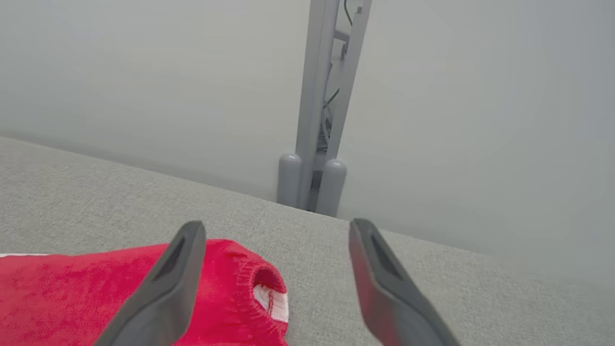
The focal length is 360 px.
Operator: What's the camera's distance to the pale wall @ (24, 16)? (in cm) Digits only.
Robot: 53.5
Operator: Let me know the depth of pixel (169, 58). (in cm) Digits only.
Robot: 54.0
Operator: What's the 3D distance the pale wall @ (24, 16) to pixel (566, 150)? (in cm) Digits only.
Robot: 84.2
Operator: Which is closer: pixel (545, 123), pixel (219, 193)?
Robot: pixel (219, 193)
Operator: Tell me whether pixel (333, 62) is closer to the camera than pixel (38, 165).
Robot: nope
